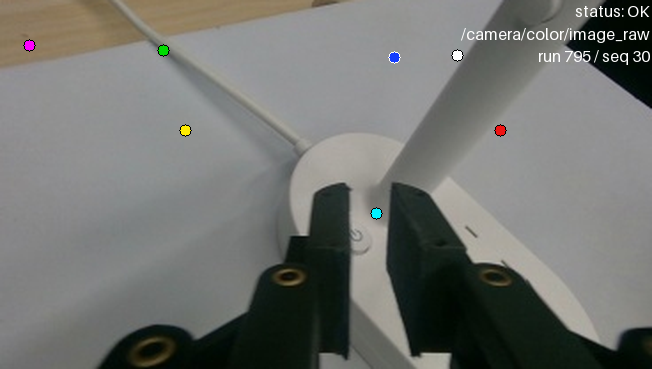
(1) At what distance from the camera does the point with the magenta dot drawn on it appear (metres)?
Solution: The point with the magenta dot drawn on it sits about 0.248 m away.
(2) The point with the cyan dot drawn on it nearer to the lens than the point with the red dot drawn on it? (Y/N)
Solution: Y.
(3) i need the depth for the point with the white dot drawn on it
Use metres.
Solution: Around 0.362 m.
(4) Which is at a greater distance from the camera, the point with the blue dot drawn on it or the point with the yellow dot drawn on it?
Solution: The point with the blue dot drawn on it.
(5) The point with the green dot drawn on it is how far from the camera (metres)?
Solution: 0.250 m from the camera.
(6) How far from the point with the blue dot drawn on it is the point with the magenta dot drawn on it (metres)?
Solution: Roughly 0.260 m in a straight line.
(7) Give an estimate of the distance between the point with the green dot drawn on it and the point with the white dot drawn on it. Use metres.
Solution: Approximately 0.257 m.
